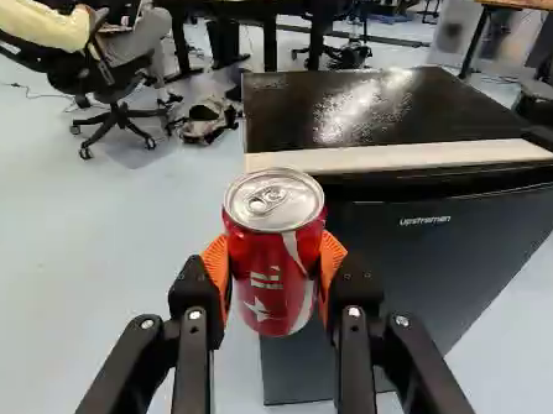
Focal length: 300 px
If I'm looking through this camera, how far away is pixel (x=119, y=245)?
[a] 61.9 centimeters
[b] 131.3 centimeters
[b] 131.3 centimeters
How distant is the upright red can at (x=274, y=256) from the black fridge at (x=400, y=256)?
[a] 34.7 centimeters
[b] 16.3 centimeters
[a] 34.7 centimeters
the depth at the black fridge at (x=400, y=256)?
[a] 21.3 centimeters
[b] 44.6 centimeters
[b] 44.6 centimeters
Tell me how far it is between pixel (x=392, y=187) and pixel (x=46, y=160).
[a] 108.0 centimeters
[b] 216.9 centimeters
[b] 216.9 centimeters
